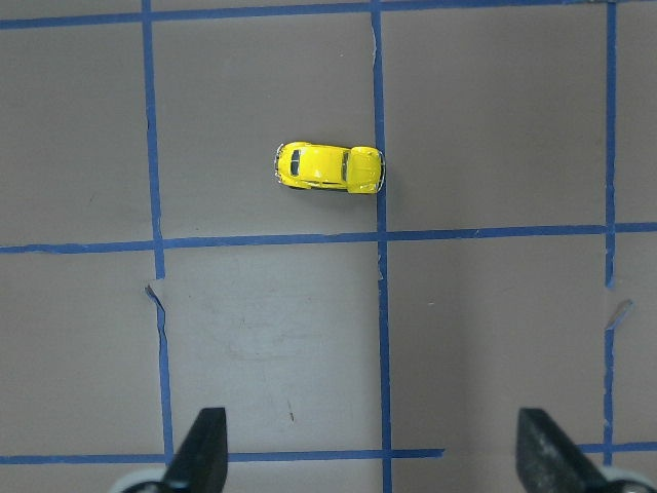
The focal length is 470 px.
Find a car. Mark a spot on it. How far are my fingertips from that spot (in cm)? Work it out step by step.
Where the fingertips would meet: at (368, 418), depth ≈ 16.0 cm
Car: at (331, 168), depth ≈ 46.5 cm
Ahead = object depth - fingertip depth = 46.5 - 16.0 = 30.5 cm
Right of the fingertips ≈ -1.4 cm
Down from the fingertips ≈ -13.4 cm
Distance = √(ahead² + right² + down²) = √(30.5² + (-1.4)² + (-13.4)²) = 33.3 cm
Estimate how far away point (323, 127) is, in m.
0.500
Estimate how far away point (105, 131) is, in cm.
50.3
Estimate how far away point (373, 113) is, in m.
0.498
